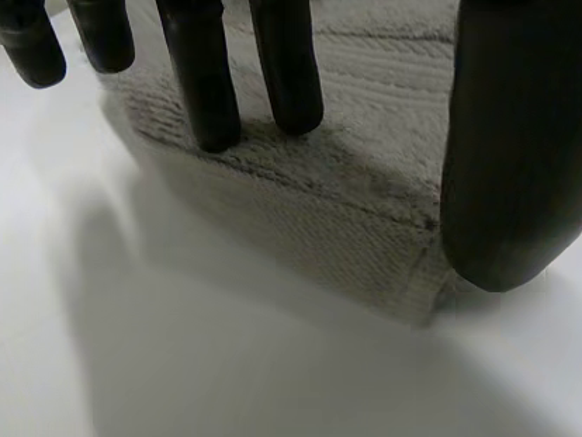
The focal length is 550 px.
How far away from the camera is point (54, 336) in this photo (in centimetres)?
15.8

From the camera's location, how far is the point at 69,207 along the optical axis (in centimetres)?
20.4

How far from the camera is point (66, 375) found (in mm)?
146

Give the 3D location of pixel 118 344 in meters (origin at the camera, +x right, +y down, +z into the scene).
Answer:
(-0.047, 0.035, 0.149)

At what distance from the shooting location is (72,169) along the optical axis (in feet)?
0.747

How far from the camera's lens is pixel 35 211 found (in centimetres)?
20.9

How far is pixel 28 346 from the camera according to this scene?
0.158m

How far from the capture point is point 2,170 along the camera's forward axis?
24.8 cm

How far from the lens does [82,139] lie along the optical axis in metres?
0.249

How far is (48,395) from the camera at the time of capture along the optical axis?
14.3 cm
